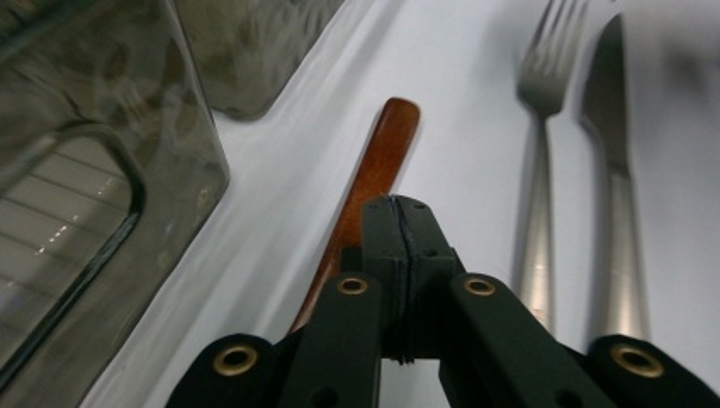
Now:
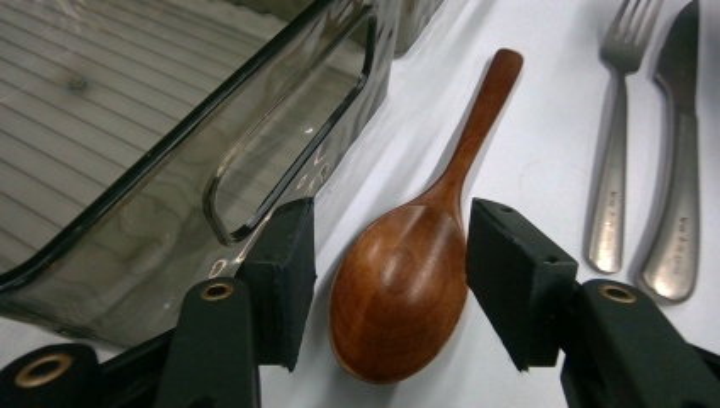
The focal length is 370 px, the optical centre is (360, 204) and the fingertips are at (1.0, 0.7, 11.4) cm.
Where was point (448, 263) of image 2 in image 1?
out of view
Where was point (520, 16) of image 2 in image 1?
[419, 46]
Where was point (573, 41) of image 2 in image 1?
[483, 76]
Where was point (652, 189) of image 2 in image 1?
[587, 290]
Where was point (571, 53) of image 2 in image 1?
[481, 94]
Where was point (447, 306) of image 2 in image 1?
out of view
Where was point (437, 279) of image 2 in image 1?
out of view
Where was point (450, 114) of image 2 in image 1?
[321, 205]
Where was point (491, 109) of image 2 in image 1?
[373, 195]
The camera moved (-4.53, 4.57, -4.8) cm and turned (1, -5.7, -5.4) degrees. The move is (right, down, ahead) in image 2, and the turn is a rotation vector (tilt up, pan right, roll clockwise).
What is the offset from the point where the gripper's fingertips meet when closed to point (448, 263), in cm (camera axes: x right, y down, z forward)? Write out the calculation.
Match in image 1: out of view, so can't triangulate
Estimated depth ~ 11.3 cm
Right of the camera = (x - centre x) * depth / focal length = (448 - 360) * 11.3 / 370 = 2.7 cm
Down from the camera = (y - centre y) * depth / focal length = (263 - 204) * 11.3 / 370 = 1.8 cm
From the fingertips = (right, down, depth) - fingertips = (2.7, 1.8, 11.3) - (1.0, 0.7, 11.4) = (1.7, 1.1, -0.1) cm
Is that point where the fingertips would close? maybe
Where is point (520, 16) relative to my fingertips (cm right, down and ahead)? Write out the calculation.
Match in image 1: (419, 46)
Lens distortion: small
With the camera's turn undone = (419, 46) rotated by (-1, 5.7, 5.4) degrees = (472, 58)
Parallax in x = 472 - 520 = -48 px
Pixels from centre = 472 - 360 = 112 px
Depth = (focal length * move right - pixels from centre * move ahead) / parallax = (370 * (-4.53) - 112 * (-4.8)) / (-48) = (-1676.1 - (-537.6)) / (-48) = -1138.5 / (-48) = 23.7 cm
Right of the camera ~ 10.4 cm
Down from the camera ~ -12.1 cm
From the fingertips = (right, down, depth) - fingertips = (10.4, -12.1, 23.7) - (1.0, 0.7, 11.4) = (9.4, -12.8, 12.3) cm
Is that point where the fingertips would close? no
